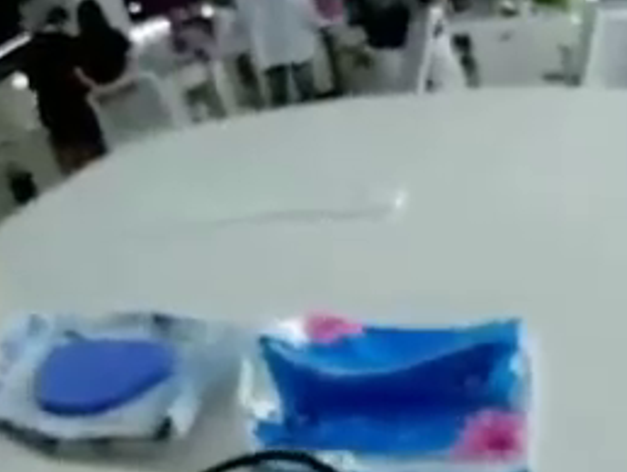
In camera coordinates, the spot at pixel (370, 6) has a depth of 2506 mm.
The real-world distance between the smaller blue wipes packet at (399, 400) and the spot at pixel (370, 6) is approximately 2630 mm.
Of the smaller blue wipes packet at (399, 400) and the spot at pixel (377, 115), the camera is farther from the spot at pixel (377, 115).
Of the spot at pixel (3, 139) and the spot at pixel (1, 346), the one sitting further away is the spot at pixel (3, 139).
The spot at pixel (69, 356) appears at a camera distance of 327 mm.
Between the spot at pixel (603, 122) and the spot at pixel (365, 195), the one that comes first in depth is the spot at pixel (365, 195).
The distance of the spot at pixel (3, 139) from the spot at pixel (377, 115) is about 4470 mm.
